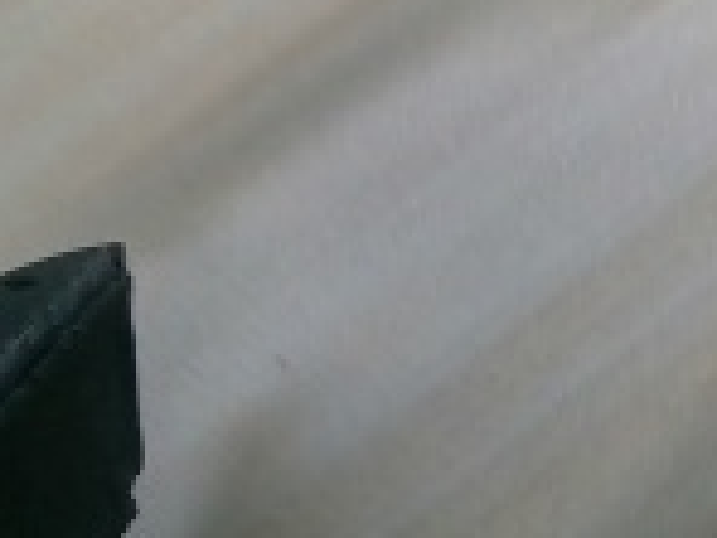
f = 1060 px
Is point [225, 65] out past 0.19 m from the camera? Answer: nope
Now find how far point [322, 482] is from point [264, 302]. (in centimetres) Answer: ~2.2 cm
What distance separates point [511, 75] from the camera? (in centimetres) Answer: ~13.1 cm
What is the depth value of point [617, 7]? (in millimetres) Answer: ~133 mm
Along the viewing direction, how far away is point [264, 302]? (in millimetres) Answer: ~125 mm
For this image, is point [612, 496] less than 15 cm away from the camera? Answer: yep
